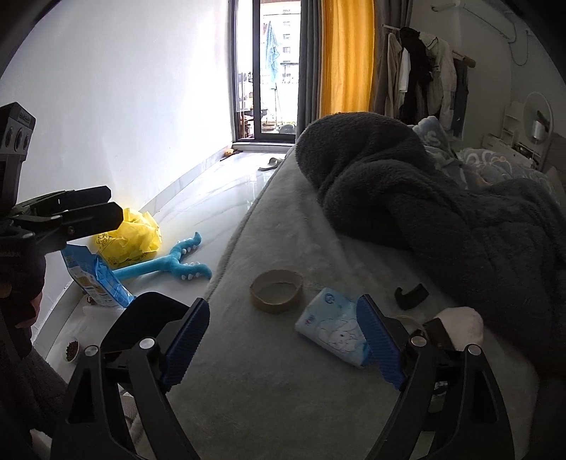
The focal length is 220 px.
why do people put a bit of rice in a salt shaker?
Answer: the rice soaks up moisture so the salt doesn't clump.
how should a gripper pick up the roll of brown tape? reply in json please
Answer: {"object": "roll of tape", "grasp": "pinch the ring wall with one finger inside the hole and one outside", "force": "gentle but firm", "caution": "keep the fingers off any loose sticky end"}
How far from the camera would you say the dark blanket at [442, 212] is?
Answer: About 0.217 m.
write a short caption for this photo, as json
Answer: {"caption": "a gripper reaches over a grey bed with a roll of tape and a few small items on it, in a room with a bright yellow curtain"}
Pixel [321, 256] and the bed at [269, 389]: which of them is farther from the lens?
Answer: Pixel [321, 256].
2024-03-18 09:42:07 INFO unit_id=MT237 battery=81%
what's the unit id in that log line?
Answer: the unit id is MT237.
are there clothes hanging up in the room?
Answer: yes, some clothes are hanging on a rail at the back of the room.
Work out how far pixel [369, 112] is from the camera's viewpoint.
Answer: About 0.315 m.
